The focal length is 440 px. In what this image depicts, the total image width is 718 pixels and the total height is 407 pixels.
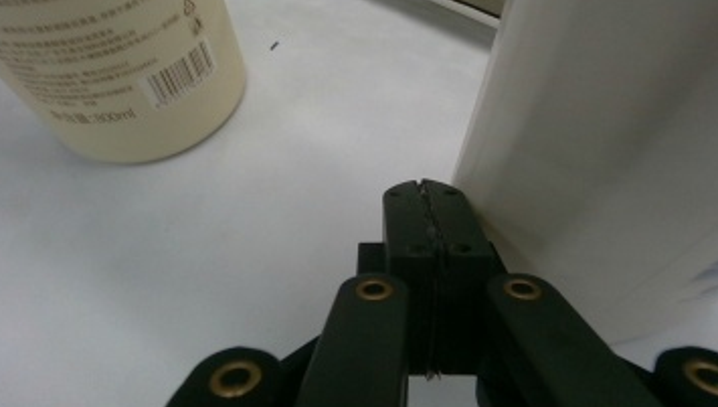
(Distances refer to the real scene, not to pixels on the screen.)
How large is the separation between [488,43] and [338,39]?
0.07m

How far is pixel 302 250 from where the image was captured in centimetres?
14.9

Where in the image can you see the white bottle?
(652,122)

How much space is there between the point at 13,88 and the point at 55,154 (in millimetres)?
37

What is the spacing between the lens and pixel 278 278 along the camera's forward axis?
0.472ft

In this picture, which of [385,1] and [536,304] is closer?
[536,304]

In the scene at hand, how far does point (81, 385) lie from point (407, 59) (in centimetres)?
16.7

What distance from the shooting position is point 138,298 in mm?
143

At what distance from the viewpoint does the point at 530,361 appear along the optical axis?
2.24 inches

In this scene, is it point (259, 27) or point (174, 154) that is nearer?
point (174, 154)

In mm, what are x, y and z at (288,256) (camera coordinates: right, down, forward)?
(-23, 17, 148)

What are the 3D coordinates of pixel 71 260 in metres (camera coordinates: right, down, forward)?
(-0.096, 0.019, 0.151)

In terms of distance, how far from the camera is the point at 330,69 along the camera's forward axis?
193mm

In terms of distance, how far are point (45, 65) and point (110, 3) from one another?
2.8cm

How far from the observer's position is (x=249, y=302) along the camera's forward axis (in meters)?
0.14

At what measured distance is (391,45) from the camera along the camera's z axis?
200 mm

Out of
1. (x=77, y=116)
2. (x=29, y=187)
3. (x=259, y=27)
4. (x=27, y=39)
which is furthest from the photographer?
(x=259, y=27)

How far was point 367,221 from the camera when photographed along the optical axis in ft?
0.50
